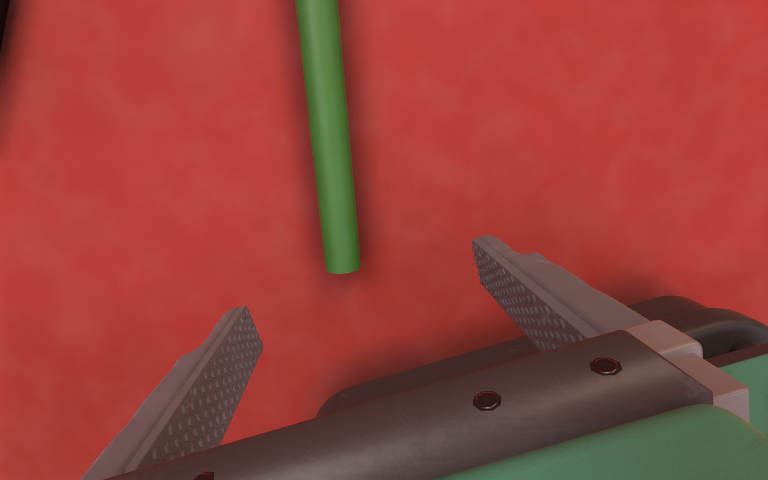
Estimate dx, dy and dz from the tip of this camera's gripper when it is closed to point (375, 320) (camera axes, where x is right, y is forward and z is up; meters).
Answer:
(-0.001, 0.238, -0.063)

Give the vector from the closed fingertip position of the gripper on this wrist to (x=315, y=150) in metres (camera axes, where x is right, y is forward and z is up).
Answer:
(-0.053, 0.158, 0.107)

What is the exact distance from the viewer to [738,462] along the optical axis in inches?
1.71

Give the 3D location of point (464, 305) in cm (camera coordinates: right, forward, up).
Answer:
(9.0, 42.5, -7.3)

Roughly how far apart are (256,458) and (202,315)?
381 millimetres

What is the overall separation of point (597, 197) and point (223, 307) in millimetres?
414

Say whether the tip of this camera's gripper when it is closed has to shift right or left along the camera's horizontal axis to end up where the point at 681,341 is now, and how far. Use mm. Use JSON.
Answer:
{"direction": "right", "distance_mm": 69}

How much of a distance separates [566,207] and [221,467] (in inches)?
16.16

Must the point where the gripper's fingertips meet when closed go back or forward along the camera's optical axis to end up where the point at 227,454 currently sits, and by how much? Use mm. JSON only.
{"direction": "back", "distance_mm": 114}

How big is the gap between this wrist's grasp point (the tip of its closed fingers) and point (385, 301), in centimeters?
23.6

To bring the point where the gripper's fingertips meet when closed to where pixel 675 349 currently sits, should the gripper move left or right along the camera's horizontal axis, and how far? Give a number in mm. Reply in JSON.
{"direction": "right", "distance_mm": 67}

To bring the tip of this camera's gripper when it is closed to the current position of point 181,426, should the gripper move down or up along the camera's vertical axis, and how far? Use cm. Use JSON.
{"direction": "down", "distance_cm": 2.7}

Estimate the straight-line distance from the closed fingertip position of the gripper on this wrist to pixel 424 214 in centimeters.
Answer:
22.3

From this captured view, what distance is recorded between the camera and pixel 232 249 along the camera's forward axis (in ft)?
1.275

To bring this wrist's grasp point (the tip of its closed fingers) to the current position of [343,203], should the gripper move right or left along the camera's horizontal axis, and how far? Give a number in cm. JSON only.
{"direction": "left", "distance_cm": 2.9}

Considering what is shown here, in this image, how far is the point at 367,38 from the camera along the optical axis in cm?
34.7

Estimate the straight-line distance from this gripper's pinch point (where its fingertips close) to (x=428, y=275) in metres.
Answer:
0.236

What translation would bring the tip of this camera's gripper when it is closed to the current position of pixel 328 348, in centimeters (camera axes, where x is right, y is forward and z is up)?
(-5.3, 24.2, -9.5)

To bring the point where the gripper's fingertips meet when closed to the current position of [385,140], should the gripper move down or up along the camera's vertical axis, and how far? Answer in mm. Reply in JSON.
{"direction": "up", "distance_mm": 123}

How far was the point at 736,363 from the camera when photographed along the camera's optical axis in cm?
28.5
